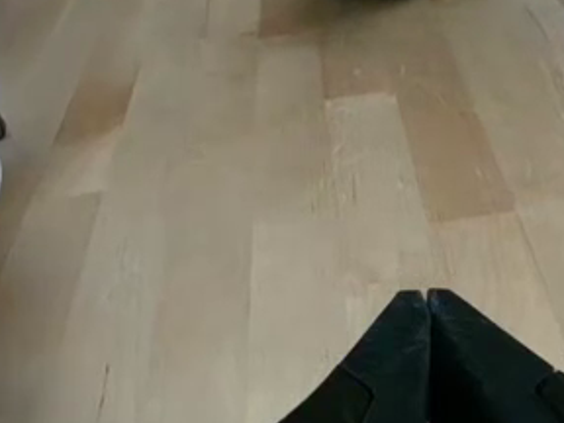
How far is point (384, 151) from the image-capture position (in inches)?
14.97

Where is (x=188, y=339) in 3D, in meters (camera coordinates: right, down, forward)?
(-0.043, 0.061, 0.308)

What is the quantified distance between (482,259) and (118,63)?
34.8 cm

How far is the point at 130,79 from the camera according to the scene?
50.4 centimetres

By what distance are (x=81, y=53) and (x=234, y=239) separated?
0.282 metres

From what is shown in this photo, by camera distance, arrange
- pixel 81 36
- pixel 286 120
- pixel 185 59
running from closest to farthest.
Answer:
1. pixel 286 120
2. pixel 185 59
3. pixel 81 36

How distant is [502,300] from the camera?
28.4 cm

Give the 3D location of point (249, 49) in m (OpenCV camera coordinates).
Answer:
(-0.024, -0.126, 0.504)

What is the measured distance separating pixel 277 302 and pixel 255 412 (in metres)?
0.059

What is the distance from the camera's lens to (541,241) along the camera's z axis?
0.303 m

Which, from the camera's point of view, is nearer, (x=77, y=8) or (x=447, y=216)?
(x=447, y=216)

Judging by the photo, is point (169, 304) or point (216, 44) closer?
point (169, 304)

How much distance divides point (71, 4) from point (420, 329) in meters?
0.621

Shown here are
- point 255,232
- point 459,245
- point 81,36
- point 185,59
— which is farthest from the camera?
point 81,36

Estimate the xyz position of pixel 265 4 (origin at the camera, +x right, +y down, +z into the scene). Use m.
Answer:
(-0.013, -0.178, 0.554)

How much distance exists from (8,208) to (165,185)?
0.098m

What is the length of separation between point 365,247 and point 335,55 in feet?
0.651

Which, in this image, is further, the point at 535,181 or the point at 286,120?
the point at 286,120

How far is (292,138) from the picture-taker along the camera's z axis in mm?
408

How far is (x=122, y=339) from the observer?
1.039ft

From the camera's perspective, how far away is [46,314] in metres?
0.340

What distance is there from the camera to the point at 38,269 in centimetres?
36.6

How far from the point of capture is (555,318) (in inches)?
10.67
